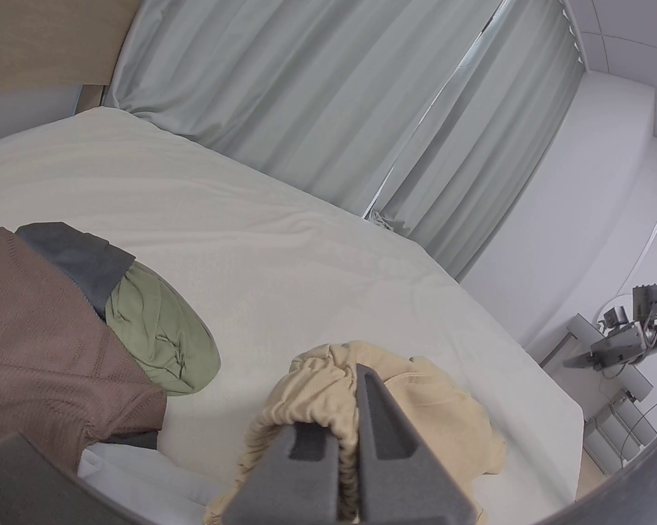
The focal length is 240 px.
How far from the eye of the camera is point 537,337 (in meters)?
1.626

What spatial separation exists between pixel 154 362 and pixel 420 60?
147.1 cm

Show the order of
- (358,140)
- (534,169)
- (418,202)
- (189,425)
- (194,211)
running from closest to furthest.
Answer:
(189,425)
(194,211)
(358,140)
(418,202)
(534,169)

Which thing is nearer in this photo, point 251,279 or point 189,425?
point 189,425

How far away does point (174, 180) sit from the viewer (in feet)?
1.645

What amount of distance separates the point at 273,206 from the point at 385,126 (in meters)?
0.791

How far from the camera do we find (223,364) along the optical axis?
24.5 cm

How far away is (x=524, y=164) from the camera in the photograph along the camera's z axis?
4.993ft

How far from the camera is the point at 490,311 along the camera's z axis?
186.3cm

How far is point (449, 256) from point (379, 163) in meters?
1.070

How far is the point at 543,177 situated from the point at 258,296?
248.0cm

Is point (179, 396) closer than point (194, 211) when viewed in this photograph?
Yes

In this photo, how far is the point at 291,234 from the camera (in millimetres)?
626

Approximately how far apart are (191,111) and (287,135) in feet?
1.443

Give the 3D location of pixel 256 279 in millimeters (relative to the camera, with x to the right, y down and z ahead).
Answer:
(-122, 29, 400)

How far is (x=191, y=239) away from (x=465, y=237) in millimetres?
1930

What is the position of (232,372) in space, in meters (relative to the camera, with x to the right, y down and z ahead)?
(-0.107, 0.122, 0.242)

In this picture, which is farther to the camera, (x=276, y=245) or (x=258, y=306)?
(x=276, y=245)

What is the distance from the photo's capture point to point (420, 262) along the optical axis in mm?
1200

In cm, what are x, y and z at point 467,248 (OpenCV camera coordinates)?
(119.1, -11.0, 185.3)

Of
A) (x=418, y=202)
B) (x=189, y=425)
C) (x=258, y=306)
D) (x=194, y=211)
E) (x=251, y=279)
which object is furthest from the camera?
(x=418, y=202)

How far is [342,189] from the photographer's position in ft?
4.149

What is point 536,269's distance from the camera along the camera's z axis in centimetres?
159.4
